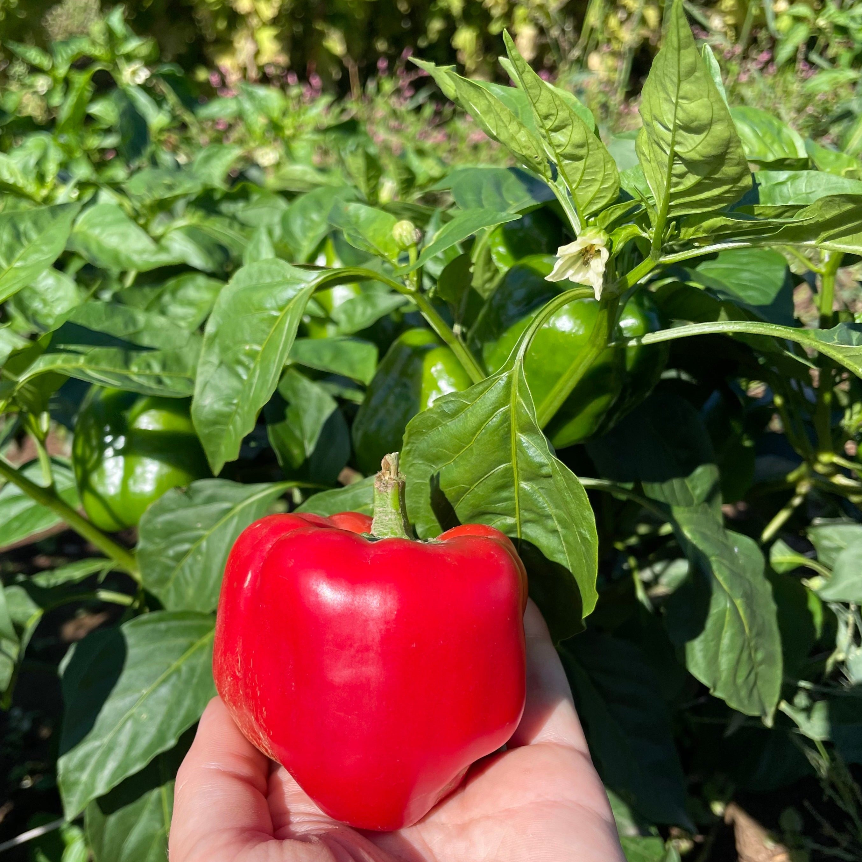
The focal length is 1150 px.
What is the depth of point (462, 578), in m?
0.345
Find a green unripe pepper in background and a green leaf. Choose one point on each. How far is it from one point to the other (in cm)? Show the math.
Green unripe pepper in background: at (563, 348), depth ≈ 40.3 cm
Green leaf: at (500, 476), depth ≈ 36.9 cm
Gap in the image plane ≈ 5.0 cm
Depth gap = 40.3 - 36.9 = 3.4 cm
Total distance = √(gap in the image plane² + depth gap²) = √(5.0² + 3.4²) = 6.0 cm
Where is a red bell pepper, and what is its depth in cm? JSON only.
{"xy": [373, 654], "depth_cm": 34.5}
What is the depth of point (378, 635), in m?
0.344
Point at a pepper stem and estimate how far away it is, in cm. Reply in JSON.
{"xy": [390, 502], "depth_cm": 36.5}
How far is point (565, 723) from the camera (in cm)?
39.7
